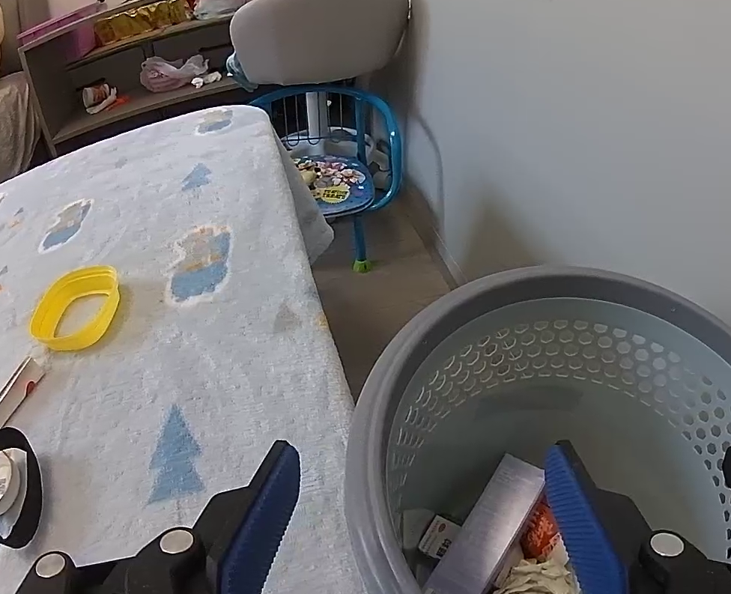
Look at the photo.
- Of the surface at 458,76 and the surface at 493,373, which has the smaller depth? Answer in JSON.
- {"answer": "surface at 493,373"}
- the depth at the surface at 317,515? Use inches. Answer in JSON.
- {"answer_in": 7.4}
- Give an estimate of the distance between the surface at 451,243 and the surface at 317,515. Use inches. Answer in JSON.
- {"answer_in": 31.1}
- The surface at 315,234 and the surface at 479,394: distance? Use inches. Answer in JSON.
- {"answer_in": 15.0}
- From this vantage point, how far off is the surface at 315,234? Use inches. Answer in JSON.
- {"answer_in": 24.4}
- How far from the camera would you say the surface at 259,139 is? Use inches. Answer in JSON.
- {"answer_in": 19.0}
